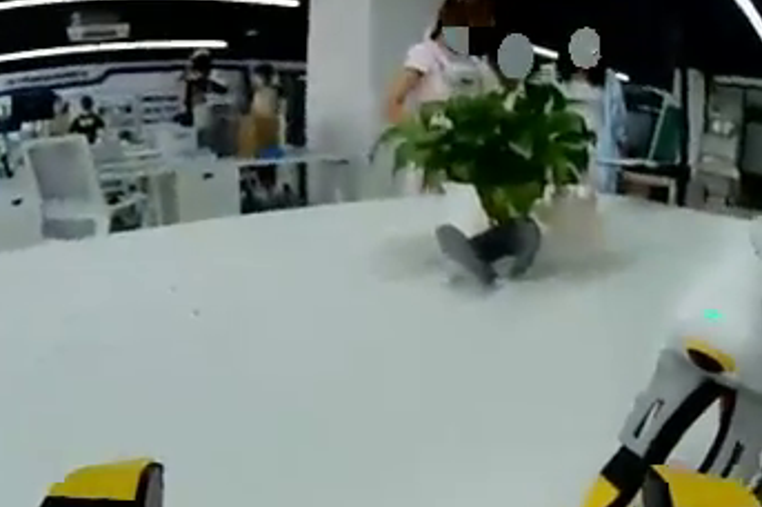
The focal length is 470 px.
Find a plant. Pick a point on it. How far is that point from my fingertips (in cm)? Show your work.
Where the fingertips would meet: pixel (400, 418), depth ≈ 12.4 cm
Plant: pixel (514, 141), depth ≈ 70.4 cm
Forward = object depth - fingertip depth = 70.4 - 12.4 = 58.0 cm
Right of the fingertips ≈ 16.4 cm
Down from the fingertips ≈ -19.9 cm
Straight-line distance = √(forward² + right² + down²) = √(58.0² + 16.4² + (-19.9)²) = 63.5 cm
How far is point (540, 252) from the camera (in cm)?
84.2
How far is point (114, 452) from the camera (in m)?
0.289
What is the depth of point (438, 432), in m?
0.355
